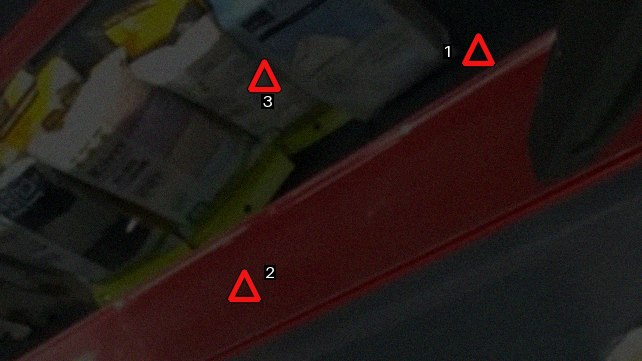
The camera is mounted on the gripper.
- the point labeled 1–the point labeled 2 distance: 50.6cm.
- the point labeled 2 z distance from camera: 24.6cm.
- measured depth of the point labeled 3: 65.3cm.
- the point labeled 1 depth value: 69.1cm.
